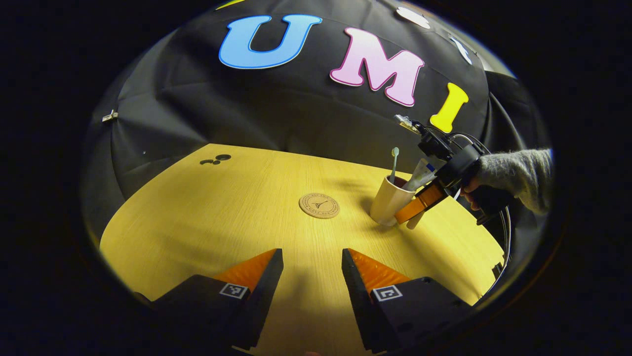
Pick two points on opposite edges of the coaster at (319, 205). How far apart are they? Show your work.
True span ~ 8.9 cm
Opposite edges: (300, 198), (338, 212)
Apparent span = sqrt((338 - 300)**2 + (212 - 198)**2) = 40 px
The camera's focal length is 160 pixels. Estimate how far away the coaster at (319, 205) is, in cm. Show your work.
Depth = focal length * true span / apparent span = 160 * 8.9 / 40 = 35.6 cm
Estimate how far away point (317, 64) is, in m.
0.37
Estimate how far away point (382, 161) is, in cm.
67.1
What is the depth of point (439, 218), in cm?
37.2
